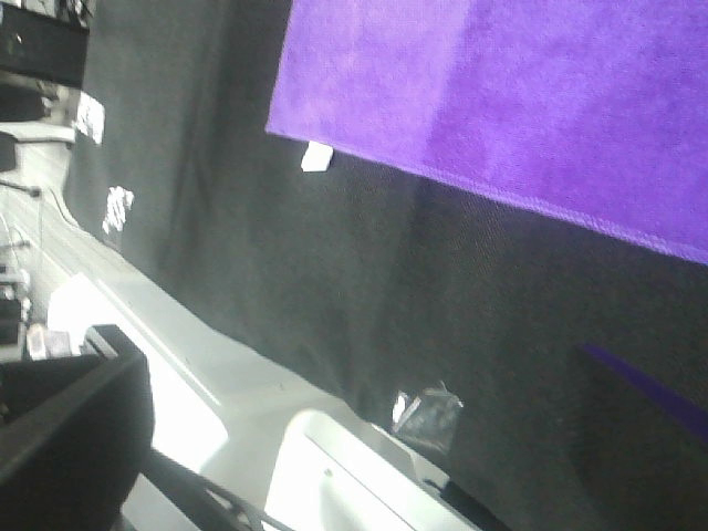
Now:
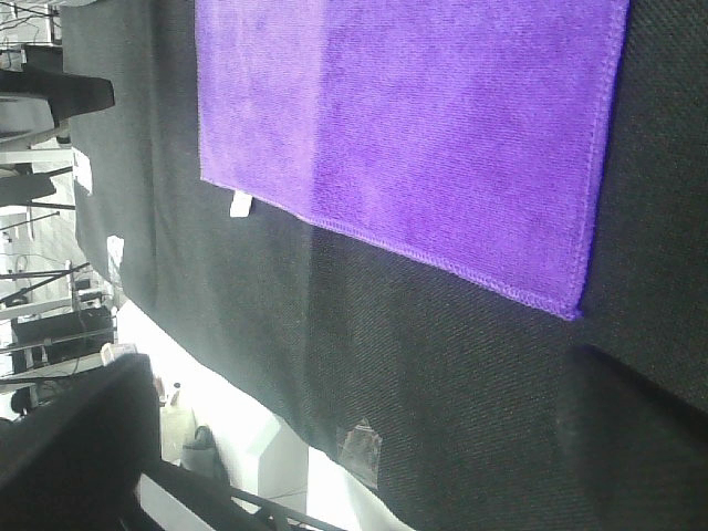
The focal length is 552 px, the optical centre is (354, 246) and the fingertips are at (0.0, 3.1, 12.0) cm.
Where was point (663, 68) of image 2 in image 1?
out of view
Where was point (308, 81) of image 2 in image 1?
[441, 33]
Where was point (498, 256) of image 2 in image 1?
[654, 211]
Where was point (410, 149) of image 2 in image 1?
[562, 104]
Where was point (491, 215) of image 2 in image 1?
[653, 170]
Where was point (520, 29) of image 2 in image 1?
out of view
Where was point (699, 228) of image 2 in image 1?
out of view
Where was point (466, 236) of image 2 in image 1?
[617, 191]
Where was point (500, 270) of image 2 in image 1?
[655, 225]
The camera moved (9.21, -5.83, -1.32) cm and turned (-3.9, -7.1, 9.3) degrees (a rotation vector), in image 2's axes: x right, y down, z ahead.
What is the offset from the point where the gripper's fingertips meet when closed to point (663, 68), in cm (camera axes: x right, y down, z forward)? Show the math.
In image 1: out of view, so can't triangulate
Estimated depth: about 17.8 cm
Right of the camera: about 9.8 cm
Down from the camera: about -5.7 cm
From the fingertips = (right, down, depth) - fingertips = (9.8, -5.7, 17.8) - (0.0, 3.1, 12.0) = (9.8, -8.8, 5.8) cm
Between the fingers? no
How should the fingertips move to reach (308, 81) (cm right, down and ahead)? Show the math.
In image 1: (441, 33)
Lens distortion: small
Without the rotation = (441, 33) rotated by (3.9, 7.1, -9.3) degrees = (475, -35)
Parallax in x = 475 - 308 = 167 px
Pixels from centre = 475 - 354 = 121 px
Depth = (focal length * move right - pixels from centre * move ahead) / parallax = (552 * 9.21 - 121 * (-1.32)) / 167 = (5083.92 - (-159.72)) / 167 = 5243.64 / 167 = 31.4 cm
Right of the camera = (x - centre x) * depth / focal length = (308 - 354) * 31.4 / 552 = -2.6 cm
Down from the camera = (y - centre y) * depth / focal length = (81 - 246) * 31.4 / 552 = -9.4 cm
From the fingertips = (right, down, depth) - fingertips = (-2.6, -9.4, 31.4) - (0.0, 3.1, 12.0) = (-2.6, -12.5, 19.4) cm
Between the fingers? no
